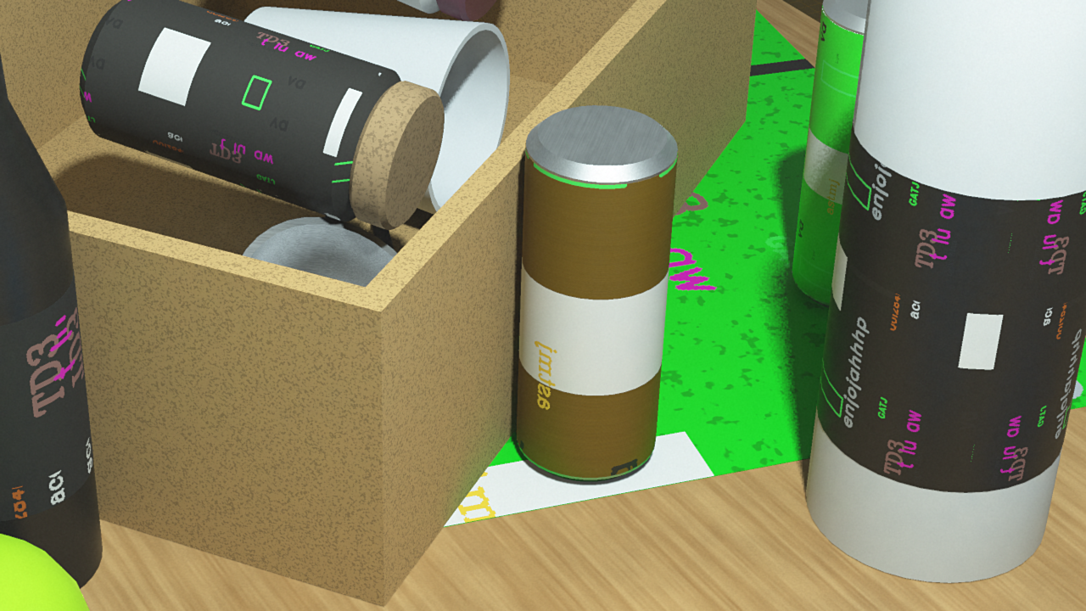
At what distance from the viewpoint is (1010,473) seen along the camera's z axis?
27.93 inches

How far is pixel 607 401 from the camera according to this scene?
75.0cm

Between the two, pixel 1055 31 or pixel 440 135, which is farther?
pixel 440 135

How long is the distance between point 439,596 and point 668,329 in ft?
0.634

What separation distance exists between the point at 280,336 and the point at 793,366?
0.256 meters

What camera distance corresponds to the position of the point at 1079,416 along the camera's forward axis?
2.693 feet

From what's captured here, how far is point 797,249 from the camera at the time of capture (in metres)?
0.882

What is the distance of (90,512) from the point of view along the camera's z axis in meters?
0.709

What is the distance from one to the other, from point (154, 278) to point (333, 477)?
0.289ft

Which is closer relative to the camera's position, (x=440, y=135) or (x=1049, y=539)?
(x=1049, y=539)

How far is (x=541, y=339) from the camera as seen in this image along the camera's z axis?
74.4 centimetres

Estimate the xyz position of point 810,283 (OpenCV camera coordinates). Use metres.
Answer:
(0.113, -0.009, 0.878)

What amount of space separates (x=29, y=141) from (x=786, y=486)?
30.8cm

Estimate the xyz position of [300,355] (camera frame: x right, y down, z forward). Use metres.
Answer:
(-0.078, 0.016, 0.669)

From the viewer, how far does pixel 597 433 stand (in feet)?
2.483

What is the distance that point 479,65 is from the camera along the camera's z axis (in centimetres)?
94.1

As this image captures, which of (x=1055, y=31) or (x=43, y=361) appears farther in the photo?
(x=43, y=361)

